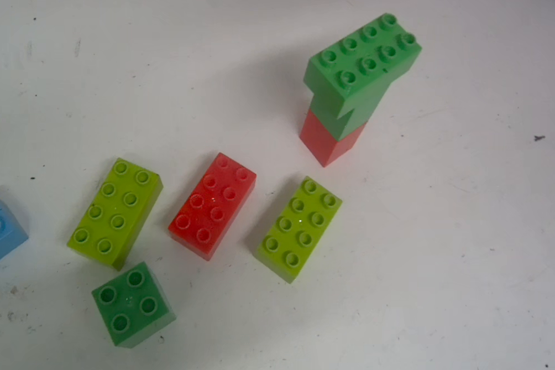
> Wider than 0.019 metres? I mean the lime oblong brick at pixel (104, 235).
Yes
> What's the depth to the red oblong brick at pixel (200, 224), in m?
0.247 metres
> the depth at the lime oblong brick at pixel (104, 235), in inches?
9.3 inches
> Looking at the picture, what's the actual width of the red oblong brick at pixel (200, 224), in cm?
3.2 centimetres
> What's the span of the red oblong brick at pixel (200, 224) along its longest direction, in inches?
2.5 inches
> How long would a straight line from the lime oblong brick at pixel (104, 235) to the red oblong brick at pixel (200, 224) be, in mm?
60 millimetres
